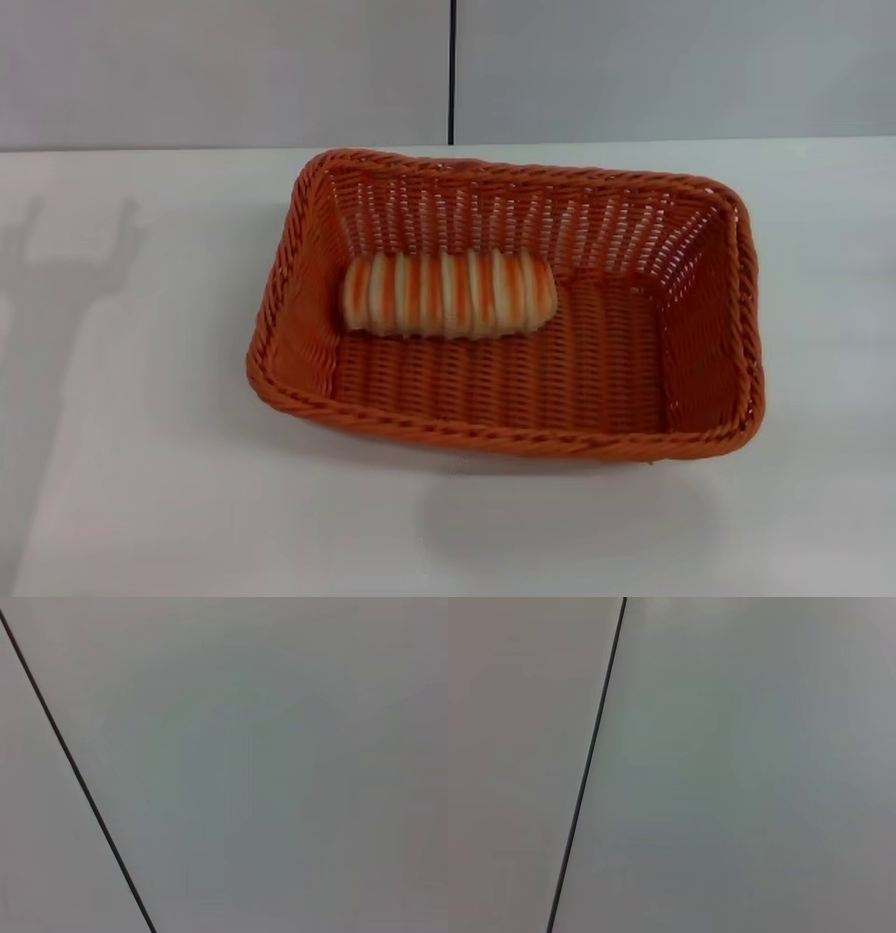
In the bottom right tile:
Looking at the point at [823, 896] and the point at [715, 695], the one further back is the point at [715, 695].
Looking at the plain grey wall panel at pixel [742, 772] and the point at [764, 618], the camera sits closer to the plain grey wall panel at pixel [742, 772].
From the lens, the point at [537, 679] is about 15 in away.
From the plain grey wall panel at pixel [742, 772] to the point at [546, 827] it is 7 in.
